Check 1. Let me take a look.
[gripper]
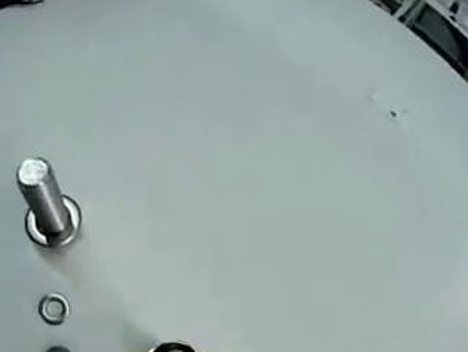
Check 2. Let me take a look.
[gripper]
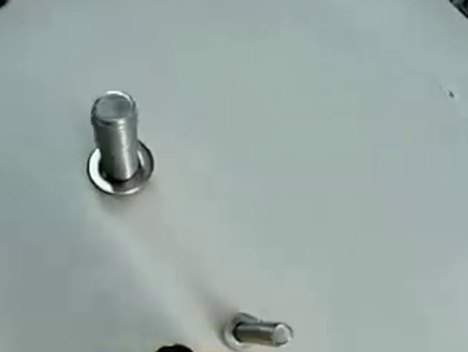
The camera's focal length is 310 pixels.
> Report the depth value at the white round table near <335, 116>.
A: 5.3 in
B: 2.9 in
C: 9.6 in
C
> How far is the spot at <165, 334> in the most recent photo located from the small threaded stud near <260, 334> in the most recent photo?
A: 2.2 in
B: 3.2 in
A
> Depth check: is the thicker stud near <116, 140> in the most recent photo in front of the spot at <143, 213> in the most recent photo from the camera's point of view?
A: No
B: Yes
B
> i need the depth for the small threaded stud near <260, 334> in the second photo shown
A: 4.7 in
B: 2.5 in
A
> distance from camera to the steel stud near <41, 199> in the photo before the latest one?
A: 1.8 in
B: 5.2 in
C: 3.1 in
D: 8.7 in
B
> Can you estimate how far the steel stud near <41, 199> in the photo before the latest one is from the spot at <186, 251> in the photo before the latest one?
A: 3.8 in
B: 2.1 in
A
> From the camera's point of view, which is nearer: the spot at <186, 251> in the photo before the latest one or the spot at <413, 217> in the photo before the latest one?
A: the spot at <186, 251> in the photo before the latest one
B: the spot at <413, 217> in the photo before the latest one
A
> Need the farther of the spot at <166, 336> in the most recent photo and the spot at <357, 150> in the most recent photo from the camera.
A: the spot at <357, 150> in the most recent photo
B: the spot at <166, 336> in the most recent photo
A
